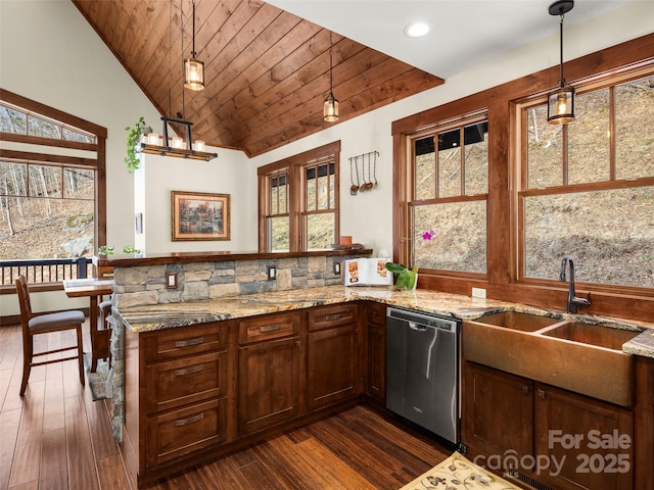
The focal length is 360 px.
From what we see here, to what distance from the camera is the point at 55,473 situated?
2.12 m

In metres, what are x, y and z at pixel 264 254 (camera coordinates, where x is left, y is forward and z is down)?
(0.51, 2.94, 0.08)

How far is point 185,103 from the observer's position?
5.93 meters

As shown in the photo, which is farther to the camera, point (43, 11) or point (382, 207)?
point (43, 11)

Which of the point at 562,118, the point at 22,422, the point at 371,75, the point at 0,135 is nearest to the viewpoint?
the point at 562,118

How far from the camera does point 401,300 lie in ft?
8.97

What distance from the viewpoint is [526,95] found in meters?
2.60

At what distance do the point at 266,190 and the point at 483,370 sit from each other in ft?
14.8

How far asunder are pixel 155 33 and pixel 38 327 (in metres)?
3.95

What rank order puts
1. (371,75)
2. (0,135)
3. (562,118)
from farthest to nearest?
(0,135) > (371,75) > (562,118)

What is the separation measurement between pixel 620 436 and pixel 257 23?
416 centimetres

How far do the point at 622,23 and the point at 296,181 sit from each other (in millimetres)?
3644

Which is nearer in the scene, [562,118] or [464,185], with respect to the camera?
[562,118]

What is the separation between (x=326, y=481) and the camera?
2.08 m

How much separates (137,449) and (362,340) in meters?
1.69

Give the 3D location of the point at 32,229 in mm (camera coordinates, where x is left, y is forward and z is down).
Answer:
(4802, 5906, -258)

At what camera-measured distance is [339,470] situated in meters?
2.18

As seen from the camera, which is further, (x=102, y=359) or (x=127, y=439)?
(x=102, y=359)

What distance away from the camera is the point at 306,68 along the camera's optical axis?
374 centimetres

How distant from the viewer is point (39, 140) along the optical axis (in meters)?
5.80

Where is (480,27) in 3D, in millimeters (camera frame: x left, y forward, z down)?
(-1002, 2363, -1422)

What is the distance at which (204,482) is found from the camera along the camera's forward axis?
2.07m

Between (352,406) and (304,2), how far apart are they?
2892mm
